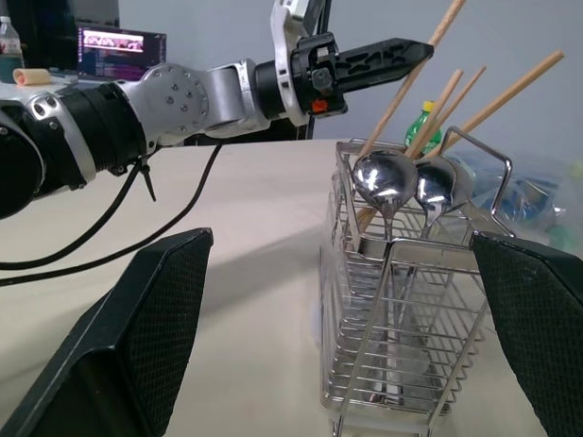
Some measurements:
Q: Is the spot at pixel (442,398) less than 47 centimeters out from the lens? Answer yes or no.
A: Yes
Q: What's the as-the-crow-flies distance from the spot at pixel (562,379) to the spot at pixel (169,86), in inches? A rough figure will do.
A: 11 inches
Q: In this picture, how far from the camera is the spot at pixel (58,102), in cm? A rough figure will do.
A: 22 centimeters
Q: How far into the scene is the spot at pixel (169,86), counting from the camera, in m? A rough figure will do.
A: 0.26 meters
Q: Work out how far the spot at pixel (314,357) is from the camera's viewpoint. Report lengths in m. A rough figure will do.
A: 0.30 meters
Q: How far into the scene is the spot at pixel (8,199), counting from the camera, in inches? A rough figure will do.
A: 8 inches
